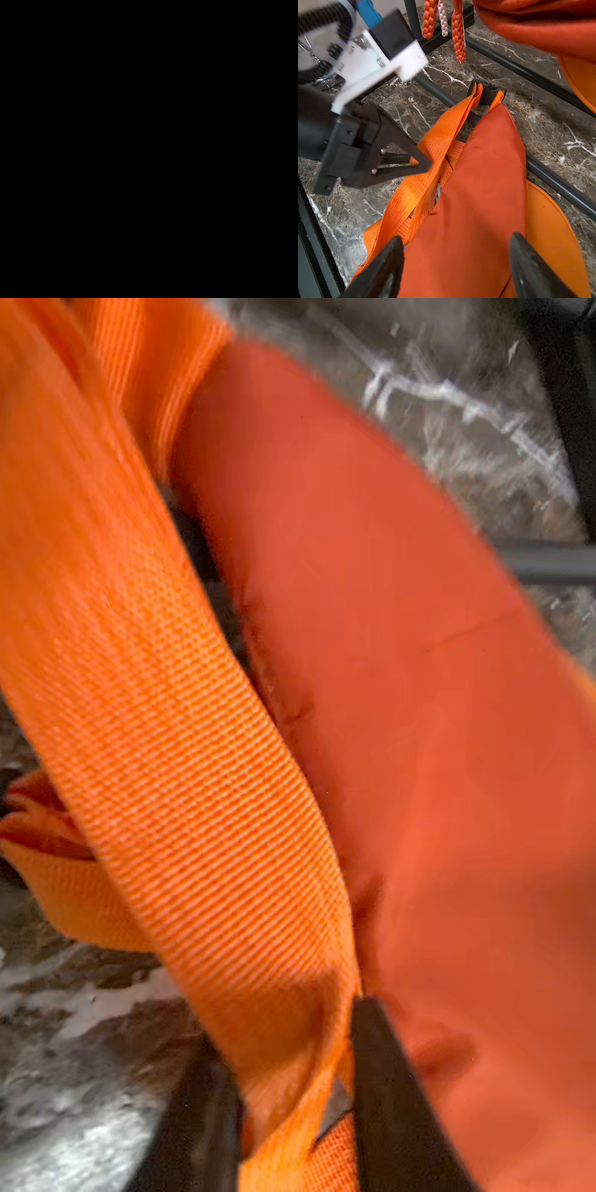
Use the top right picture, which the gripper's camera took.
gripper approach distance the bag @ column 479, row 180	11 cm.
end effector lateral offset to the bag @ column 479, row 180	Right by 3 cm.
